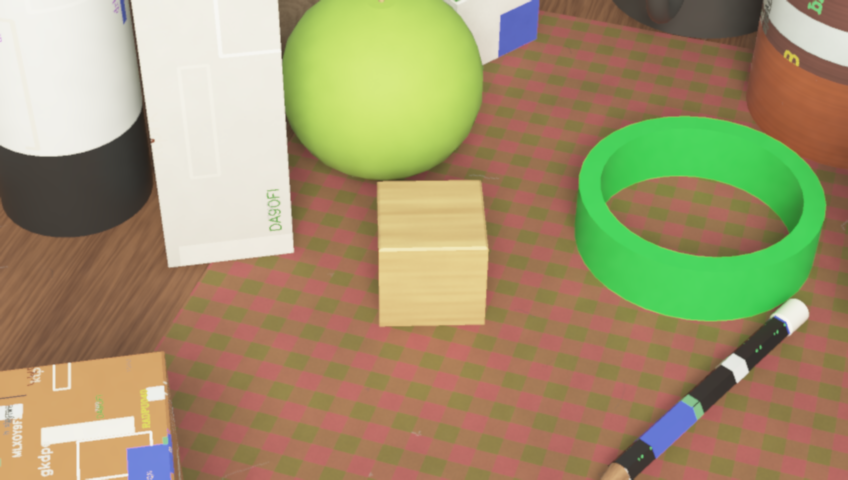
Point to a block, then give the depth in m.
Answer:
(431,253), 0.510 m

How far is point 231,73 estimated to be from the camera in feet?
1.651

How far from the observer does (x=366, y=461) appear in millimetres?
486

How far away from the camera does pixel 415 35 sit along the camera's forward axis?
1.806ft

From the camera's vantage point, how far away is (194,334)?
529 mm

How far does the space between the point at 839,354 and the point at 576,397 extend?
98 millimetres

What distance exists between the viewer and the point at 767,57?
607 millimetres

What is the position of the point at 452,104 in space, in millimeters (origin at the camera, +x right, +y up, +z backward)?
(11, 51, -558)

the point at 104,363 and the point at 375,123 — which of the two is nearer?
the point at 104,363

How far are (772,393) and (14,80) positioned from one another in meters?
0.286

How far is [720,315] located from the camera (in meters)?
0.536

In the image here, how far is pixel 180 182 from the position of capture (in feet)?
1.737

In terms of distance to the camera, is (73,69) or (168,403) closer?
(168,403)

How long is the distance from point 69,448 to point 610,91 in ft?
1.078

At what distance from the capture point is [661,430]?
1.595 feet

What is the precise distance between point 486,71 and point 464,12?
0.035 m

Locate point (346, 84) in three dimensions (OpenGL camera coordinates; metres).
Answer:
(-0.029, 0.057, -0.547)

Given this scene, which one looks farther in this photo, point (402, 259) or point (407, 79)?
point (407, 79)
